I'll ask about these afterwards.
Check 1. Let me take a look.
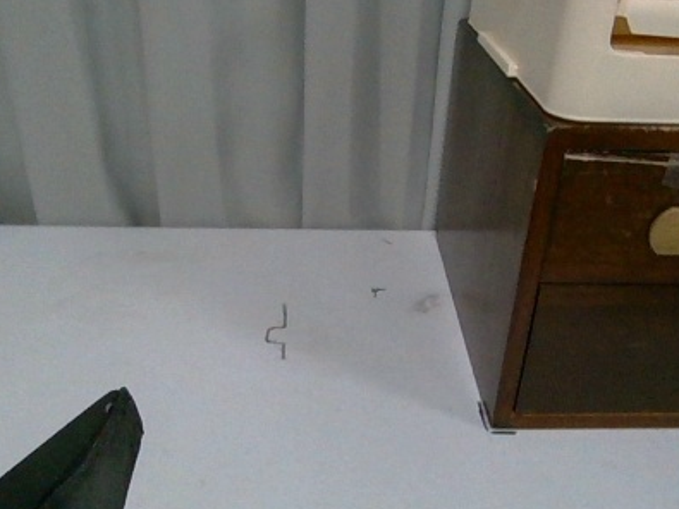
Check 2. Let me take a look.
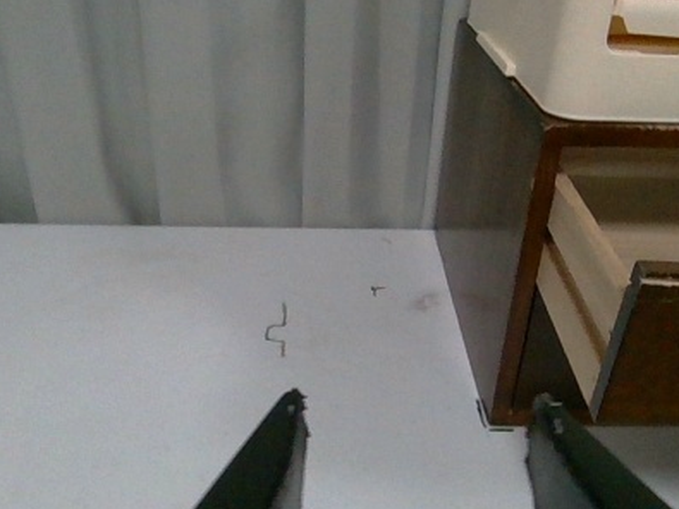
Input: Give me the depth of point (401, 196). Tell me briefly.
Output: About 69.0 cm from the camera.
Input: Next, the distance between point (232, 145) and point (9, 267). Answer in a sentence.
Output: My estimate is 23.4 cm.
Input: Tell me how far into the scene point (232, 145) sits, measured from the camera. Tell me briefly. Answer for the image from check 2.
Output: Roughly 65.4 cm.
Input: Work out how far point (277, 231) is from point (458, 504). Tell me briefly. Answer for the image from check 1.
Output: Best guess: 36.3 cm.
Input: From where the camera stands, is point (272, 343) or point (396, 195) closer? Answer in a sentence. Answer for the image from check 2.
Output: Point (272, 343) is closer.
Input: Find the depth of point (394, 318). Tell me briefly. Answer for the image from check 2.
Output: Maybe 57.8 cm.
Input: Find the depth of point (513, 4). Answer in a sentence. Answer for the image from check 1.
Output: Point (513, 4) sits about 42.5 cm away.
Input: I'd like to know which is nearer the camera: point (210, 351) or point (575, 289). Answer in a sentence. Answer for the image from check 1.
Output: Point (575, 289) is in front.
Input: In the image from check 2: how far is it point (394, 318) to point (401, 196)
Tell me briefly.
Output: Close to 15.9 cm.
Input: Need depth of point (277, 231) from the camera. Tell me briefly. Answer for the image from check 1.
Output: About 70.0 cm from the camera.
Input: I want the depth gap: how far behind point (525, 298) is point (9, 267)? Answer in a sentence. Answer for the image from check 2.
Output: That's about 22.2 cm.
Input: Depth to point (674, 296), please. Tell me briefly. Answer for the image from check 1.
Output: Around 40.3 cm.
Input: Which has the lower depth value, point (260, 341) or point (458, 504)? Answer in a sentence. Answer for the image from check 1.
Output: Point (458, 504) is in front.
